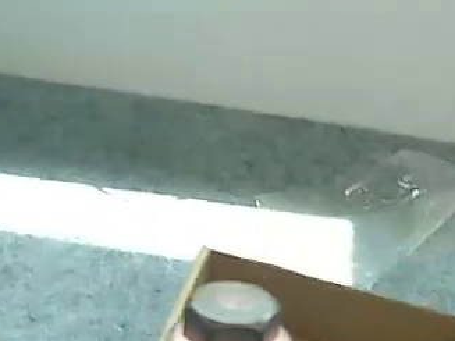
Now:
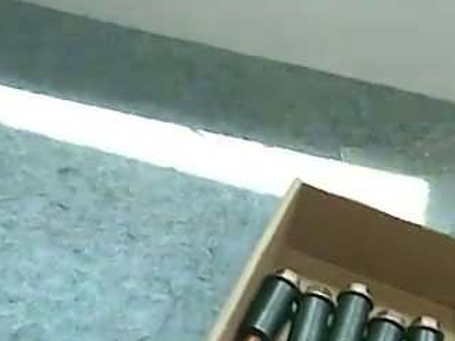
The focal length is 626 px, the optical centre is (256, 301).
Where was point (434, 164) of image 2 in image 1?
[356, 203]
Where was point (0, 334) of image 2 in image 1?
out of view
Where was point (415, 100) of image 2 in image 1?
[333, 133]
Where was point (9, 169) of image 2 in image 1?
out of view
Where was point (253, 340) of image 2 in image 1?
out of view
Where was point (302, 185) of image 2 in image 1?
[211, 253]
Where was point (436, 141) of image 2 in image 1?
[357, 176]
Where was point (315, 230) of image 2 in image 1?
hidden
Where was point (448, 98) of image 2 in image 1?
[367, 126]
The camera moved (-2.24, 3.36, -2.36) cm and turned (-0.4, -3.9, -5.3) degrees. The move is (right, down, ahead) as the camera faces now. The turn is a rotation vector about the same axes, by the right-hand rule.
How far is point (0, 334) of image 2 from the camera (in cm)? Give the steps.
In image 1: out of view, so can't triangulate
Depth ≈ 30.0 cm
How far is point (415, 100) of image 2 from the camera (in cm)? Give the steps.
In image 1: (333, 133)
Lens distortion: small
With the camera's turn undone = (333, 133) rotated by (0.4, 3.9, 5.3) degrees = (393, 136)
Parallax in y = 136 − 100 = 36 px
Pixels from centre = 136 − 301 = -165 px
Depth = (focal length × move down − pixels from centre × move ahead) / parallax = (626 × 3.36 − (-165) × (-2.36)) / 36 = (2103.36 − 389.4) / 36 = 1713.96 / 36 = 47.6 cm
